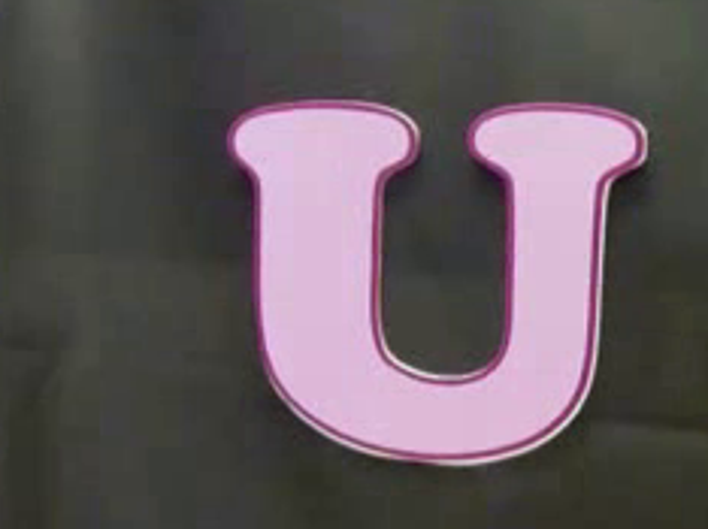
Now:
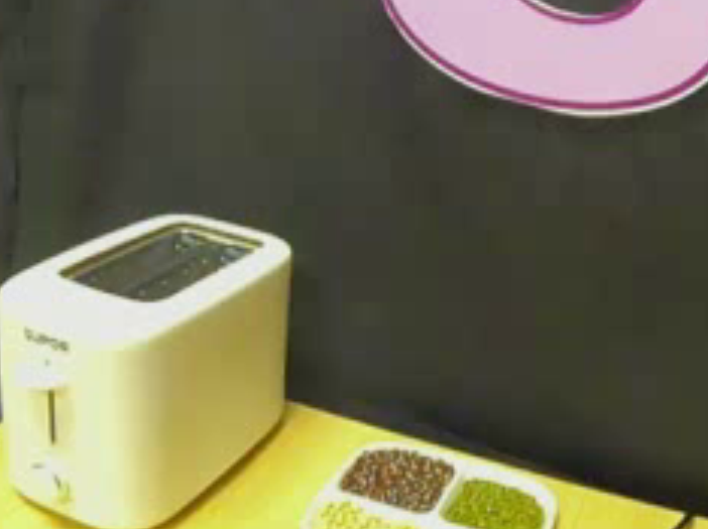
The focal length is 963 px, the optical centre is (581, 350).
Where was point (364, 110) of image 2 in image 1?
[267, 472]
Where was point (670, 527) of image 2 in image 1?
out of view
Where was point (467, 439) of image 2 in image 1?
out of view
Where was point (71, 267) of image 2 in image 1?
out of view
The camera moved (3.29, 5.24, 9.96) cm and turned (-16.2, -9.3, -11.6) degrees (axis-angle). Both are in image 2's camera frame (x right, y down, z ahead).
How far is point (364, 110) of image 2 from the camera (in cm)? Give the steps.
Match in image 1: (267, 472)
Lens distortion: too large to triangulate
Depth by eye ≈ 62.7 cm
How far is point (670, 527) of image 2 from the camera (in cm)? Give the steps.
Match in image 1: out of view, so can't triangulate
Depth by eye ≈ 67.1 cm
